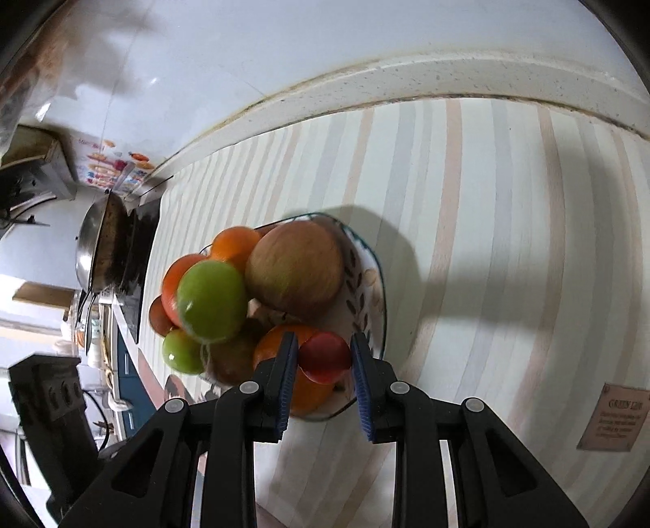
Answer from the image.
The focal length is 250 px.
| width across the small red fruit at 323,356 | 0.024 metres |
